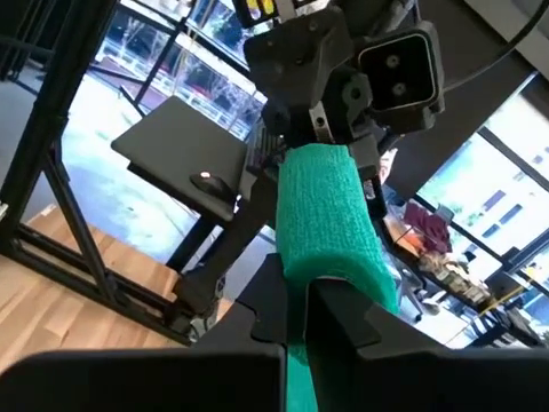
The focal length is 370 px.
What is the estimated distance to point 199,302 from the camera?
0.688 meters

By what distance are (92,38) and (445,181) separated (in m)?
3.673

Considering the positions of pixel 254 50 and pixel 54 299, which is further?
pixel 54 299

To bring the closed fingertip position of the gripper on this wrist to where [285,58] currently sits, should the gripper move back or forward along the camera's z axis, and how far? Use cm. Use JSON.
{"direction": "forward", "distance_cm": 8.6}

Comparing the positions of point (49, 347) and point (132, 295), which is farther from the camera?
point (132, 295)

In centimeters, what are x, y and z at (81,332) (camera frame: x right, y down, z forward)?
(-34.0, 22.3, 63.2)

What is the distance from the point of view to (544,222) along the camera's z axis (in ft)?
12.227

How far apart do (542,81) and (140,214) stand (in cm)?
346.8

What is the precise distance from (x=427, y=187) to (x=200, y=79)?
2.380m

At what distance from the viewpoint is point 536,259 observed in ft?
12.327

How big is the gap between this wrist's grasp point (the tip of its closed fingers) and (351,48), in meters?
0.146

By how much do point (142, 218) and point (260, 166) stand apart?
6.115 feet

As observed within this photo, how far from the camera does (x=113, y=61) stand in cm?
319.7

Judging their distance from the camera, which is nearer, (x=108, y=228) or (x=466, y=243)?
(x=108, y=228)

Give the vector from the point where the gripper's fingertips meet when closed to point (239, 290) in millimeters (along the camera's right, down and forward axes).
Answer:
(-226, 503, 2177)

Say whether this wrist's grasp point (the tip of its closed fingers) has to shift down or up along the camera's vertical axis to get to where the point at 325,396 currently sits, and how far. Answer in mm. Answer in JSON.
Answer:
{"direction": "down", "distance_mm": 20}

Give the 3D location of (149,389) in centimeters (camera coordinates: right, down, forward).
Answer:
(-1.2, 1.8, 3.5)

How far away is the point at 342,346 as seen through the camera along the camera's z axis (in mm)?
64

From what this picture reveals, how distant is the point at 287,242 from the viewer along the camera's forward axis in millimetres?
103

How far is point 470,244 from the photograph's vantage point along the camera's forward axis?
380.3 centimetres

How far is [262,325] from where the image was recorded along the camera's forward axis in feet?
0.212

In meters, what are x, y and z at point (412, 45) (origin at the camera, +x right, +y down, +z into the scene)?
(0.082, -0.096, 0.223)

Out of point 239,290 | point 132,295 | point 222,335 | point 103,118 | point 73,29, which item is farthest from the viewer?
point 103,118

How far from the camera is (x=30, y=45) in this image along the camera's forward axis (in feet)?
7.831

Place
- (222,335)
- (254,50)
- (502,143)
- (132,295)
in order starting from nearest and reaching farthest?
(222,335), (254,50), (132,295), (502,143)

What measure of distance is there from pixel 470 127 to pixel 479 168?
18.00 inches

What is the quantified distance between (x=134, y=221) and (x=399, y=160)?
2459mm
